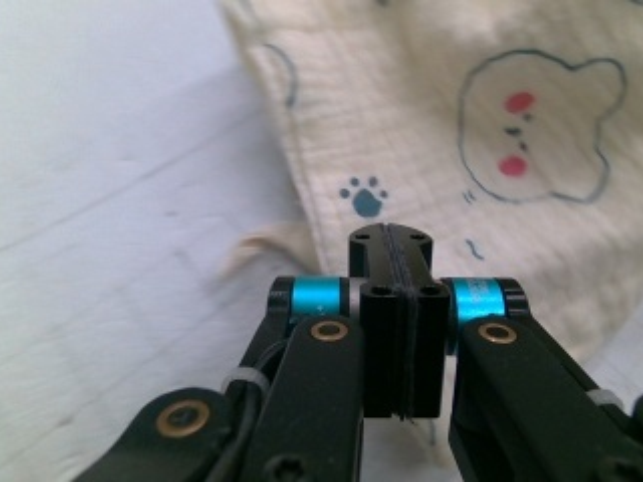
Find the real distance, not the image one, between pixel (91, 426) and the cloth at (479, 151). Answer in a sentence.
The Euclidean distance from pixel (91, 426) to the cloth at (479, 151) measures 137 mm.
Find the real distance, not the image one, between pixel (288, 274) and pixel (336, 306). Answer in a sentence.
The Euclidean distance from pixel (288, 274) to pixel (336, 306) measures 51 mm.
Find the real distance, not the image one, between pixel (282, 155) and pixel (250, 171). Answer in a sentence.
The Euclidean distance from pixel (282, 155) to pixel (250, 171) measures 14 mm.
